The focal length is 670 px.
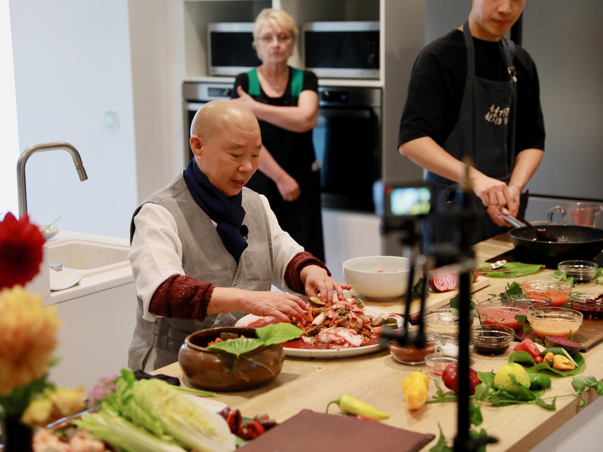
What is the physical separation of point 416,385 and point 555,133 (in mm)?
2618

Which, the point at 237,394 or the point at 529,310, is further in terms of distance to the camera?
the point at 529,310

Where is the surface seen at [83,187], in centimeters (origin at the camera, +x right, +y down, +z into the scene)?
(-141, -25, 431)

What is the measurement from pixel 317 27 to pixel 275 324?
8.92 feet

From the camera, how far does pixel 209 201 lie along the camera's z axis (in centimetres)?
166

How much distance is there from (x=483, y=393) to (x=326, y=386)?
0.28m

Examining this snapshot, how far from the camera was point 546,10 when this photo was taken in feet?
10.9

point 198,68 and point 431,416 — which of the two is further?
point 198,68

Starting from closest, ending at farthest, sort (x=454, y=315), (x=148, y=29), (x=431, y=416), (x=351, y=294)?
(x=431, y=416)
(x=454, y=315)
(x=351, y=294)
(x=148, y=29)

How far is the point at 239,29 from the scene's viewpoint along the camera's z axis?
3916 mm

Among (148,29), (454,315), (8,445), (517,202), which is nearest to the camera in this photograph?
(8,445)

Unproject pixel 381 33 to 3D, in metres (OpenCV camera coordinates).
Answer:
(0.41, -0.99, 3.42)

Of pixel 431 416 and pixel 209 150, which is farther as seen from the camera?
pixel 209 150

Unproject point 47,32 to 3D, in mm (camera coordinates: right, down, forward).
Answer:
(-1597, -1219, 4210)

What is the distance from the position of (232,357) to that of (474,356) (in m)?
0.52

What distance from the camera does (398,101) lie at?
11.9ft

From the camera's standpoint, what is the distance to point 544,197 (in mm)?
3478

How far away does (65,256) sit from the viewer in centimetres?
272

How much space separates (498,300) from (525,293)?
0.28 feet

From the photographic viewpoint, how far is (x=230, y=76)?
13.2ft

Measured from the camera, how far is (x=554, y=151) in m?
3.41

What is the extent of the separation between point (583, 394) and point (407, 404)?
1.08 feet

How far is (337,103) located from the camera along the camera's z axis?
3579 mm
